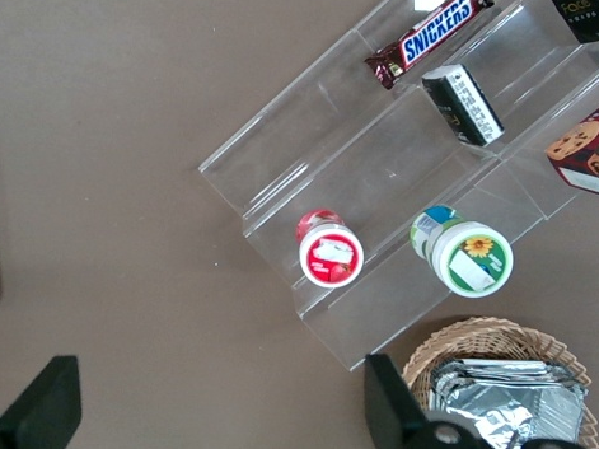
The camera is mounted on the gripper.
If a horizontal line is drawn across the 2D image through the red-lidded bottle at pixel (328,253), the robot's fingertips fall below it.
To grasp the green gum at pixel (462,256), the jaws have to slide right.
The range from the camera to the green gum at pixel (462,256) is 354 mm.
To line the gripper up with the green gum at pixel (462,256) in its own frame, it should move 159 mm to the right and 20 mm down.
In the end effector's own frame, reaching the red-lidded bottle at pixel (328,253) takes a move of 71 mm to the right, 35 mm down and 263 mm forward.
